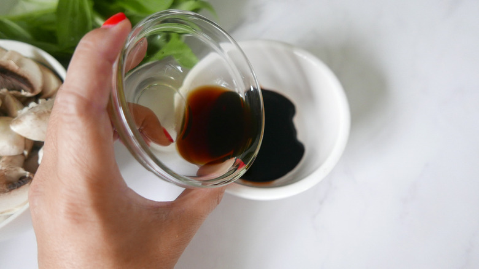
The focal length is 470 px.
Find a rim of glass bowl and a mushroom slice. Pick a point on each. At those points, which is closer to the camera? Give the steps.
Rim of glass bowl: at (129, 123), depth ≈ 21.2 cm
Mushroom slice: at (33, 120), depth ≈ 27.1 cm
Comparison: 21.2 < 27.1
Closer to the camera: rim of glass bowl
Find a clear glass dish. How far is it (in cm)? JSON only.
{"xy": [186, 101], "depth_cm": 27.0}
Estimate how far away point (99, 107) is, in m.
0.22
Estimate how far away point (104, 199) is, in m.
0.22
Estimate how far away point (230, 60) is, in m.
0.27
